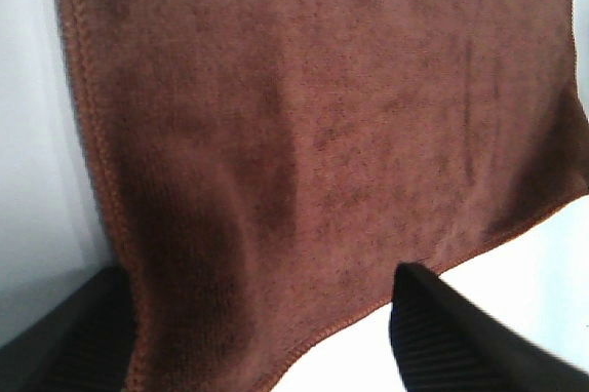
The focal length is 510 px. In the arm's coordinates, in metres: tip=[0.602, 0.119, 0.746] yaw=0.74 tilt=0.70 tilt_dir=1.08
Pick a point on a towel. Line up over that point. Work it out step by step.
Towel: at (322, 120)
Where the gripper would land: (212, 279)
Offset right in the picture ≈ 0.049 m
Offset up in the picture ≈ 0.040 m
Picture right, in the arm's axes = (cos(yaw), sin(yaw)) = (cos(0.74), sin(0.74)) = (0.738, 0.674)
Picture up, in the arm's axes = (-sin(yaw), cos(yaw)) = (-0.674, 0.738)
Move = offset right · picture right + offset up · picture up = 0.049 · (0.738, 0.674) + 0.040 · (-0.674, 0.738) = (0.009, 0.063) m
Target = tip + move = (0.602, 0.119) + (0.009, 0.063) = (0.611, 0.182) m
Distance to move = √(0.009² + 0.063²) = 0.064 m
Lined up already (within 0.02 m)? 0.064 ≥ 0.02, so no
